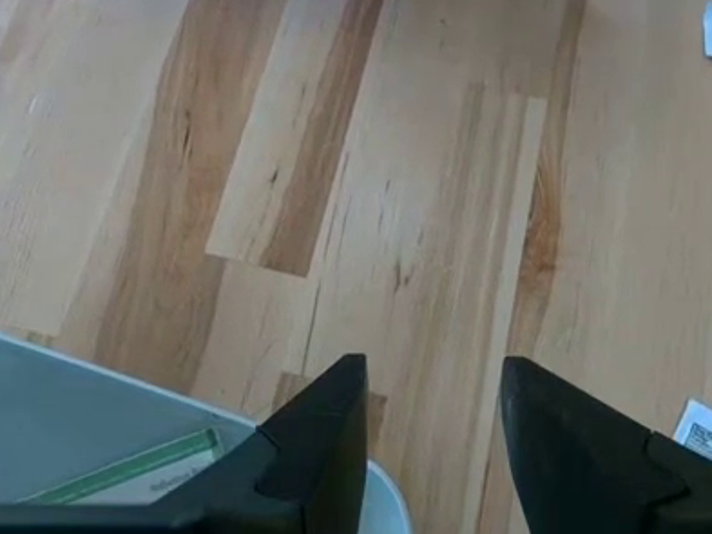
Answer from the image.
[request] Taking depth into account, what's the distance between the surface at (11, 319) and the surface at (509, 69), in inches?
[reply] 9.6 in.
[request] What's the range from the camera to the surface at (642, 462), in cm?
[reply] 6.5 cm.
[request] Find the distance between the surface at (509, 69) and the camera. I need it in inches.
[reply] 11.1 in.
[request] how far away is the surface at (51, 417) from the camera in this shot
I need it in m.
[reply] 0.226 m.
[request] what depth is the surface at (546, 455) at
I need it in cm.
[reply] 8.2 cm.
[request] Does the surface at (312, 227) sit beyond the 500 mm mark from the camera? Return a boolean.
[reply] False
